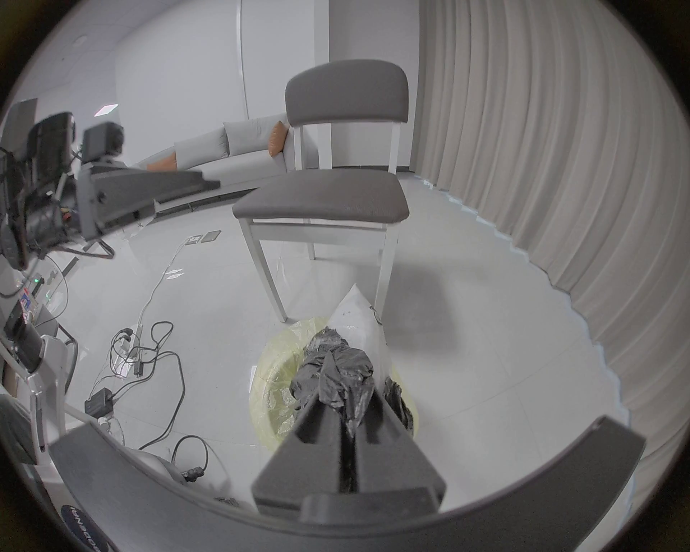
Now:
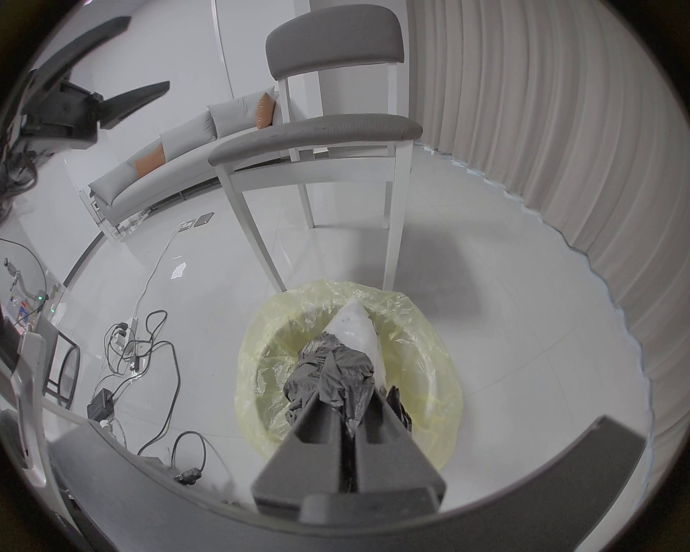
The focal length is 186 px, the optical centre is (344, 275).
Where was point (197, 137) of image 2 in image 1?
[210, 151]
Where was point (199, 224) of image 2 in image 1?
[206, 240]
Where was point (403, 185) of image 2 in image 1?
[390, 253]
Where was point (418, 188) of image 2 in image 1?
[413, 226]
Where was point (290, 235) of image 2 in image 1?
[292, 265]
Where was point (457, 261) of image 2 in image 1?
[440, 301]
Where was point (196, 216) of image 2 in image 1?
[203, 231]
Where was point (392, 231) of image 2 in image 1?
[381, 284]
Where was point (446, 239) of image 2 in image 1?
[433, 279]
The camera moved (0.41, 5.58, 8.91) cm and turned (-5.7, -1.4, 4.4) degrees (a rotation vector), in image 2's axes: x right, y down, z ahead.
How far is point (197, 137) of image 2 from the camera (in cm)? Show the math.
Match in image 1: (210, 151)
Lens distortion: too large to triangulate
Depth by eye ≈ 134.9 cm
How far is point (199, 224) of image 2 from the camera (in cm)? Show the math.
Match in image 1: (206, 240)
Lens distortion: too large to triangulate
Depth by eye ≈ 103.0 cm
